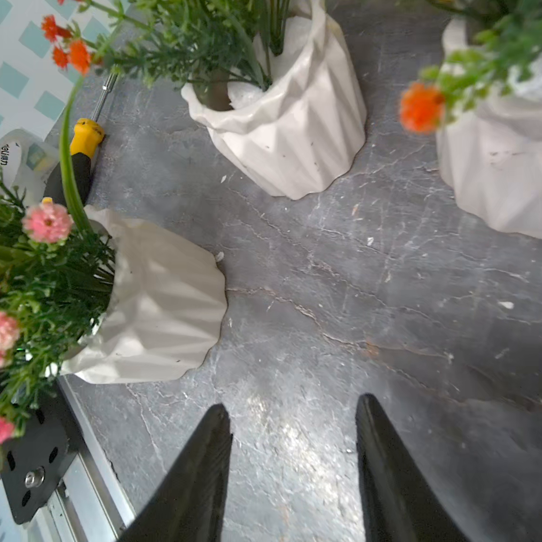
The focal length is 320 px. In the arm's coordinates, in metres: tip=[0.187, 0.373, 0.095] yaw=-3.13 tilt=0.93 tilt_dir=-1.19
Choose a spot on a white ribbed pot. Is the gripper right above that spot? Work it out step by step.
White ribbed pot: pixel (158, 331)
Going straight down, the gripper lands at: (358, 411)
Gap right in the picture ≈ -0.090 m
Gap up in the picture ≈ 0.035 m
Picture right, in the arm's axes = (cos(yaw), sin(yaw)) = (cos(-3.13), sin(-3.13)) = (-1.000, -0.012)
Picture up, in the arm's axes = (-sin(yaw), cos(yaw)) = (0.012, -1.000)
Move = gap right * picture right + gap up * picture up = -0.090 * (-1.000, -0.012) + 0.035 * (0.012, -1.000) = (0.090, -0.034) m
New position = tip + move = (0.187, 0.373) + (0.090, -0.034) = (0.277, 0.339) m
Length of the move = sqrt(0.090^2 + (-0.034)^2) = 0.096 m
Lined up (within 0.02 m)? 0.096 >= 0.02, so no
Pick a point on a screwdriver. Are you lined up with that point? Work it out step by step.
Screwdriver: pixel (88, 130)
Going straight down, the gripper lands at: (358, 411)
Gap right in the picture ≈ -0.250 m
Gap up in the picture ≈ 0.234 m
Picture right, in the arm's axes = (cos(yaw), sin(yaw)) = (cos(-3.13), sin(-3.13)) = (-1.000, -0.012)
Picture up, in the arm's axes = (-sin(yaw), cos(yaw)) = (0.012, -1.000)
Move = gap right * picture right + gap up * picture up = -0.250 * (-1.000, -0.012) + 0.234 * (0.012, -1.000) = (0.253, -0.231) m
New position = tip + move = (0.187, 0.373) + (0.253, -0.231) = (0.440, 0.142) m
Length of the move = sqrt(0.253^2 + (-0.231)^2) = 0.343 m
Lined up (within 0.02 m)? 0.343 >= 0.02, so no
